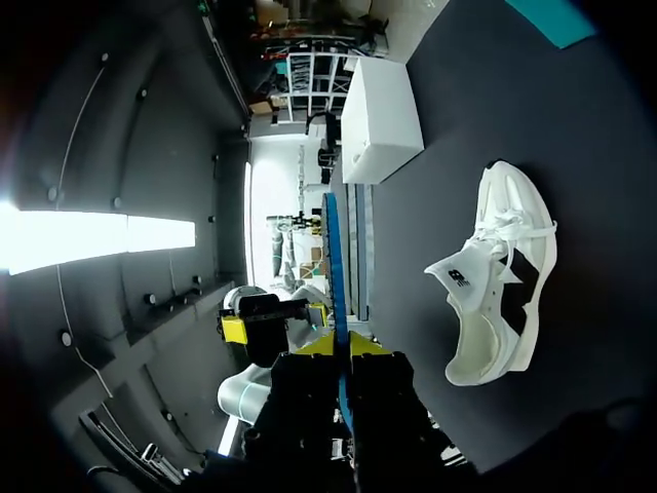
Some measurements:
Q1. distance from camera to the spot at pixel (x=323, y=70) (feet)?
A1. 9.8 feet

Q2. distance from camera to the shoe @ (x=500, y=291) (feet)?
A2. 0.6 feet

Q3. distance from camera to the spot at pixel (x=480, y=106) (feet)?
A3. 0.8 feet

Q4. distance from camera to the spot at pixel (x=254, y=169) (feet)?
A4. 14.8 feet

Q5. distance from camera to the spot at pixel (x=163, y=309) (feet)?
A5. 7.3 feet

